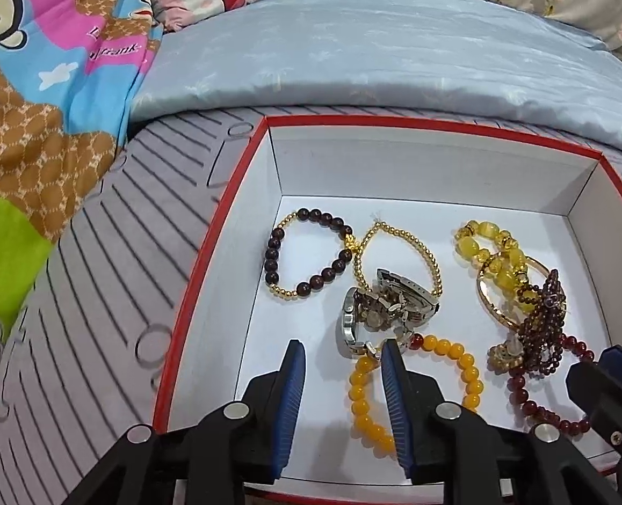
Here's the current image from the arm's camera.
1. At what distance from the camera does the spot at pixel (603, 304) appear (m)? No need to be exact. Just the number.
0.15
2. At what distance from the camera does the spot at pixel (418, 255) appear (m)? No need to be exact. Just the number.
0.19
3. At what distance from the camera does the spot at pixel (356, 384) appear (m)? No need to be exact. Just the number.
0.15
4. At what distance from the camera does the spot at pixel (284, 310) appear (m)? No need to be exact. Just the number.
0.18
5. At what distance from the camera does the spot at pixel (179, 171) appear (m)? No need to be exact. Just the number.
0.28
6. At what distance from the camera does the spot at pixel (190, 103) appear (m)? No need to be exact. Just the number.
0.33
